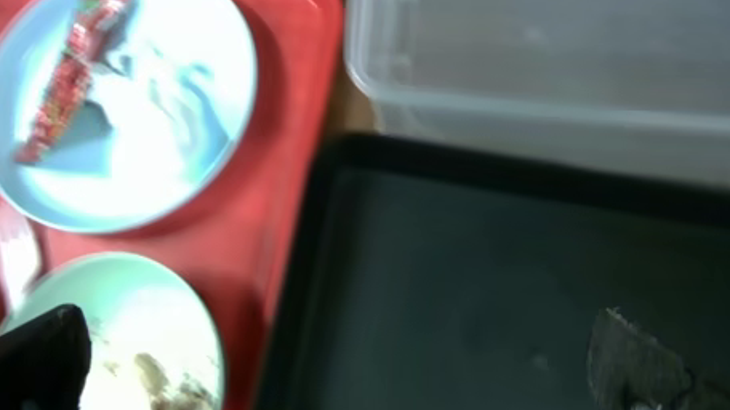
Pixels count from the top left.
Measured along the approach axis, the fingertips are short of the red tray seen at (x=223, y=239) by 18 centimeters.
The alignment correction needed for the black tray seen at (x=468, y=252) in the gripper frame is 7 centimeters right and 10 centimeters down.
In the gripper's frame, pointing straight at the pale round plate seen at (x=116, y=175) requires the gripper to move down.
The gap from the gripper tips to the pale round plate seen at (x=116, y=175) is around 27 centimeters.
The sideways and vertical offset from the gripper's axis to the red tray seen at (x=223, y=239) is 7 centimeters left and 11 centimeters down.
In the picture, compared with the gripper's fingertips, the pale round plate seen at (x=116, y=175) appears higher.
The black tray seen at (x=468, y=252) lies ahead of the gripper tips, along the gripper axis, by 16 centimeters.
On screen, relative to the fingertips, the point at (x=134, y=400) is lower.
